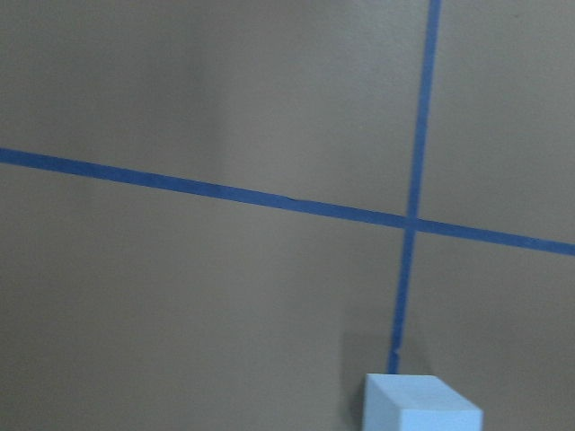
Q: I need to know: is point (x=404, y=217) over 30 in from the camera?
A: Nope.
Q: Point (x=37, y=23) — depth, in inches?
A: 11.7 in.
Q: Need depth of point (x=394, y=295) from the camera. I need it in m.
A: 0.351 m.
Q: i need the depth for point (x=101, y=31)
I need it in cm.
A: 30.3 cm.
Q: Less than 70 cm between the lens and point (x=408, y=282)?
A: Yep.
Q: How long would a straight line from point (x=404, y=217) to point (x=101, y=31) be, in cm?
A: 25.7 cm.
